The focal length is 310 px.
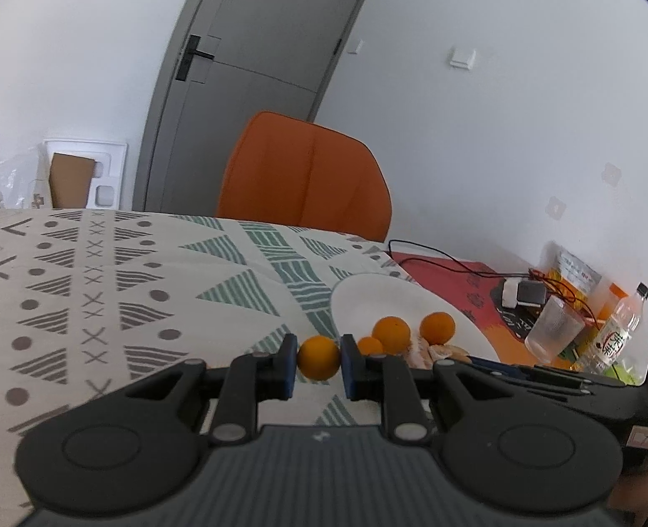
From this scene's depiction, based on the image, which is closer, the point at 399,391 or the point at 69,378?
the point at 399,391

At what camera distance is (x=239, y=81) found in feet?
4.27

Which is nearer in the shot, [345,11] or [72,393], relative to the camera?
[72,393]

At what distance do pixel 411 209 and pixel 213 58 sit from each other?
1148 mm

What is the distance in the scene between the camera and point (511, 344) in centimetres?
43.8

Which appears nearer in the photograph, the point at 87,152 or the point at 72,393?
the point at 72,393

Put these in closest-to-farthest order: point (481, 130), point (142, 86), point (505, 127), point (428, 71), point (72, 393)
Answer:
point (72, 393)
point (505, 127)
point (481, 130)
point (428, 71)
point (142, 86)

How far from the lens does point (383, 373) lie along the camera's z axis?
0.300ft

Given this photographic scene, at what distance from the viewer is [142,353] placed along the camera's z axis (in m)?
0.19

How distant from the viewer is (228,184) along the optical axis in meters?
0.57

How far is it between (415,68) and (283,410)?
129.4 cm

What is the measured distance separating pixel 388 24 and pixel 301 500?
5.455ft

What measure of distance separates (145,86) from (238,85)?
0.46 metres

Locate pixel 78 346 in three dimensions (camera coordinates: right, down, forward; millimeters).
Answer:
(-174, 58, 162)

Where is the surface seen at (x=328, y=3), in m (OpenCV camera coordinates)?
(0.032, -1.401, 1.227)

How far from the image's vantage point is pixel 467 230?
0.90 m

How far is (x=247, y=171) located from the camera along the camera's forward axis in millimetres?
596

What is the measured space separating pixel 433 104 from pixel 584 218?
2.200ft

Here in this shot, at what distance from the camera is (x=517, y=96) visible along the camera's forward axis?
71.5 centimetres

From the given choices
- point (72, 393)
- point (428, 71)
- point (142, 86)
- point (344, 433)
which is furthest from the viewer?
point (142, 86)

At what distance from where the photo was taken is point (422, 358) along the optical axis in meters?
0.27

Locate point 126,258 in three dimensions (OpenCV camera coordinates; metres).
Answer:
(-0.199, -0.005, 0.266)

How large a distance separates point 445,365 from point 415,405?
31 mm
